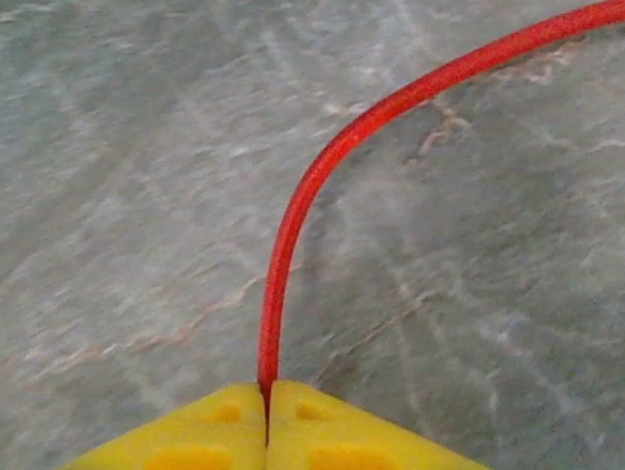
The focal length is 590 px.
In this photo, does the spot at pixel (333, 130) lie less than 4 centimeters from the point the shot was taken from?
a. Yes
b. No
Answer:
b.
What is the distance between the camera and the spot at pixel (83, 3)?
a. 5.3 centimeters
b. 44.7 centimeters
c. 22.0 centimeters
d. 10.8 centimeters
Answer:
d.
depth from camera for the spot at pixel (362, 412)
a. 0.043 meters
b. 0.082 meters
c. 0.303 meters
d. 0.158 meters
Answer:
b.
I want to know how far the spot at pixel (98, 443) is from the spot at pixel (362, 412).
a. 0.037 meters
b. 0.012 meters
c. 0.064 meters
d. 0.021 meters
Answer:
c.
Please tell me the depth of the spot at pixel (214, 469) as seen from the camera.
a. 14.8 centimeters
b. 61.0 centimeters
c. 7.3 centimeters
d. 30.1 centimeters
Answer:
c.
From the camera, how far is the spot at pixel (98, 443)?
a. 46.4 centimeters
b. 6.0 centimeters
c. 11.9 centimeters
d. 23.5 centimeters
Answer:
c.
